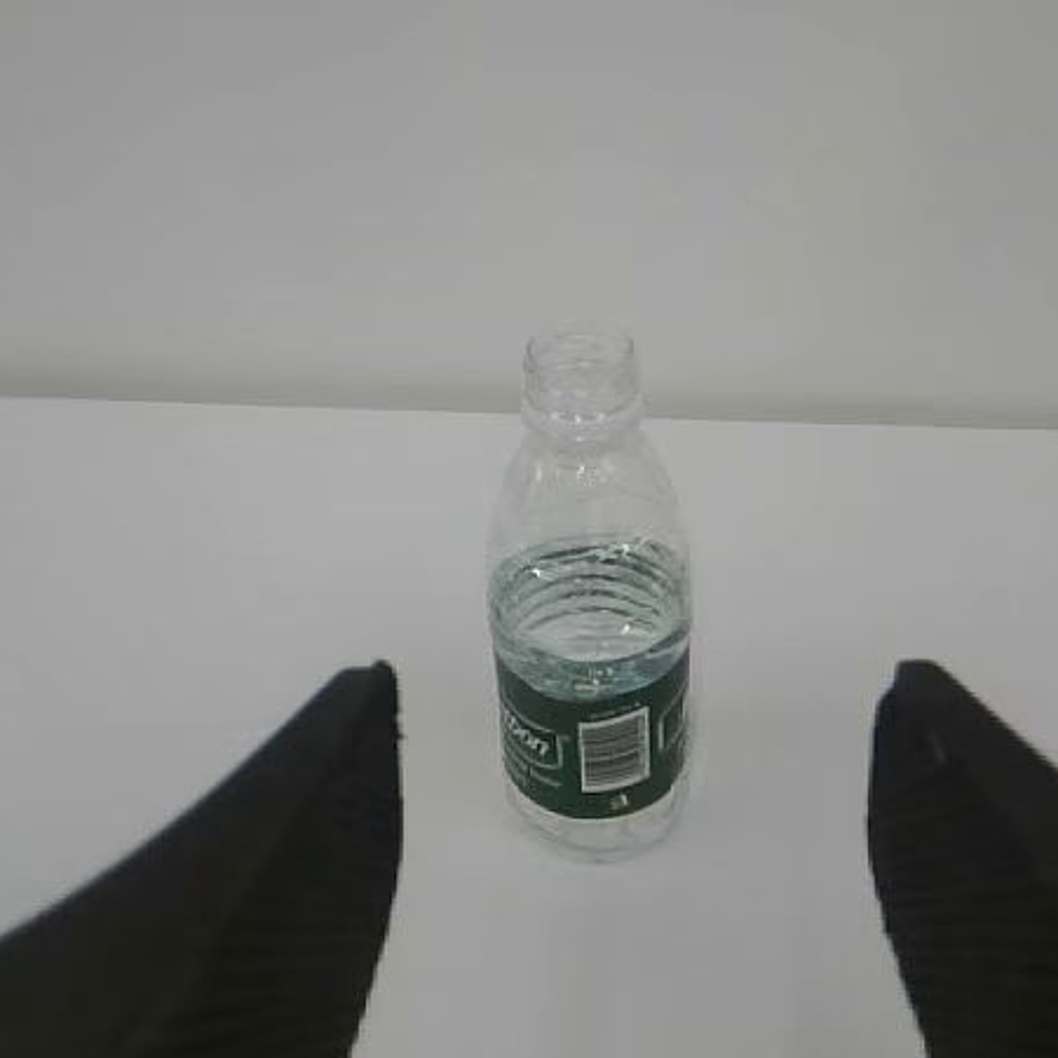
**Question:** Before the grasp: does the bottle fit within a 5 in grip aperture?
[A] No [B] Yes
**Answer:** [B]

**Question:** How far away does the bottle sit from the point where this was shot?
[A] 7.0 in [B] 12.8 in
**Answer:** [B]

